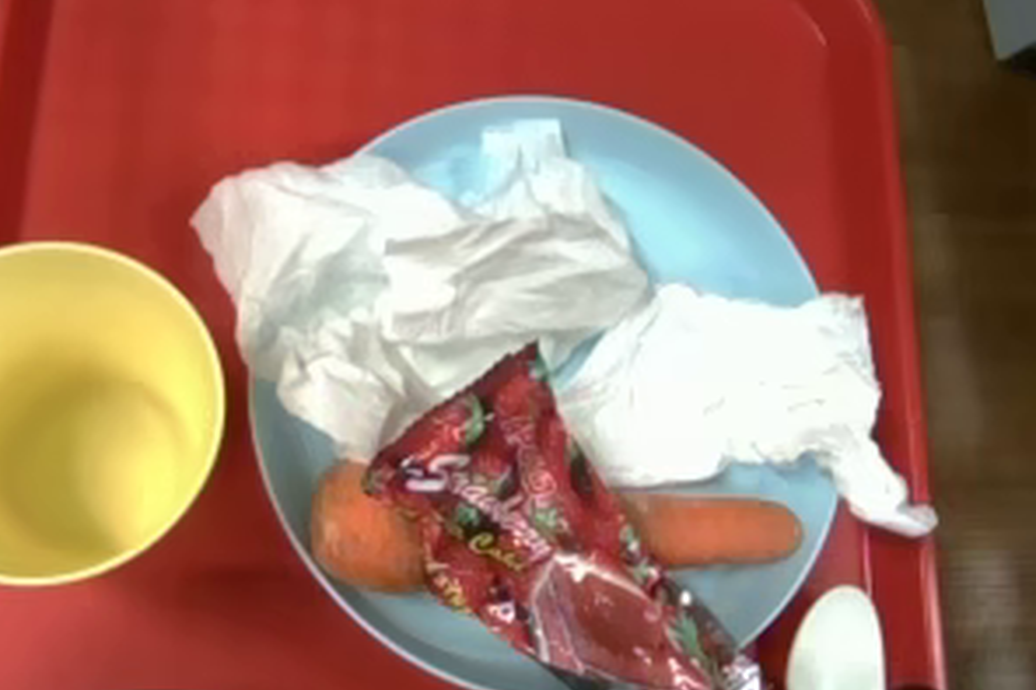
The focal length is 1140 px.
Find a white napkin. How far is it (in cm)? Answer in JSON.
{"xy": [397, 281], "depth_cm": 30.8}
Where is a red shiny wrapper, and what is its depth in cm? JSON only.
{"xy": [544, 569], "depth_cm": 30.6}
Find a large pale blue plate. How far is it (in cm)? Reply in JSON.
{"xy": [715, 246], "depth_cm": 37.0}
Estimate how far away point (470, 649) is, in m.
0.328
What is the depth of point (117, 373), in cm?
31.5
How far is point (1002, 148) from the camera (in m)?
0.421
